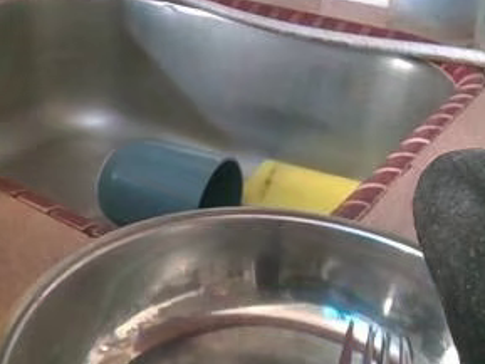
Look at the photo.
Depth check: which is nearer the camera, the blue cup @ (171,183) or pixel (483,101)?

Pixel (483,101)

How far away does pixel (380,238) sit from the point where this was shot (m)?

0.22 m

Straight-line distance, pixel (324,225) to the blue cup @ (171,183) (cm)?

27 cm

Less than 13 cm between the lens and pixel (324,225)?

No

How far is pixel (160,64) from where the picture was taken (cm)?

62 cm

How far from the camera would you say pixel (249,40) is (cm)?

56 cm

